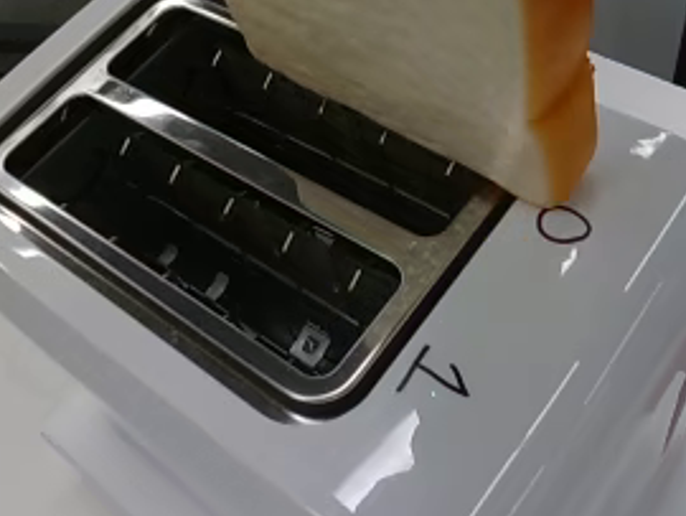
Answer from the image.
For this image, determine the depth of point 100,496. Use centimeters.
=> Approx. 43.1 centimeters
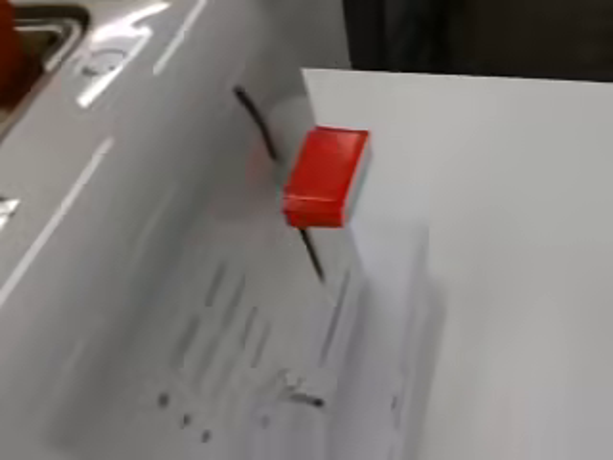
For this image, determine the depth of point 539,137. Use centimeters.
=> Approx. 41.6 centimeters
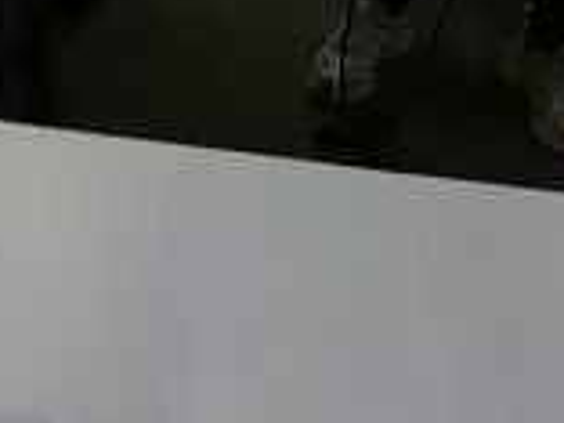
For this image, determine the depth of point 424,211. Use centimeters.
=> Approx. 48.6 centimeters
